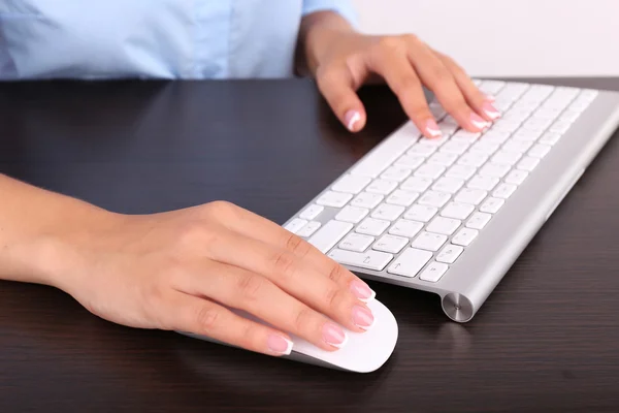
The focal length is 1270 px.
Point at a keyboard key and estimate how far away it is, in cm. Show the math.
Location: (387, 152)
Opposite edges: (356, 175), (417, 129)
Size in pixels = sqrt((417 - 356)**2 + (175 - 129)**2) = 76 px
Physical size ~ 4.5 cm
Depth = focal length * physical size / size in pixels = 1270 * 4.5 / 76 = 75.2 cm
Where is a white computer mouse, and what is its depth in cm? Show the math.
Location: (353, 349)
Opposite edges: (180, 332), (396, 341)
Size in pixels = sqrt((396 - 180)**2 + (341 - 332)**2) = 216 px
Physical size ~ 9.6 cm
Depth = focal length * physical size / size in pixels = 1270 * 9.6 / 216 = 56.4 cm
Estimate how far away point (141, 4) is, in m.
0.94
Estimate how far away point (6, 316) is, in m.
0.61
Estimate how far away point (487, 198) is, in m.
0.68
